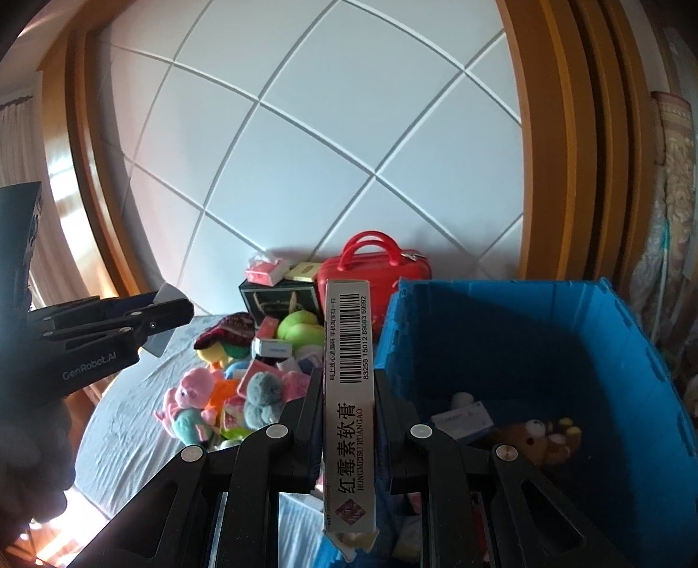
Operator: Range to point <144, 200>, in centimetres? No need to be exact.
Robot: 90
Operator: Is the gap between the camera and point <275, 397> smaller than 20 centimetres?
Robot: no
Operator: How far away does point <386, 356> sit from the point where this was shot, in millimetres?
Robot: 325
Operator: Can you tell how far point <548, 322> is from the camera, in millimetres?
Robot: 435
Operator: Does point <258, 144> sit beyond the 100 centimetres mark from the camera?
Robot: no
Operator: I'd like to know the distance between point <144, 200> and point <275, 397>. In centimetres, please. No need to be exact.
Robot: 98
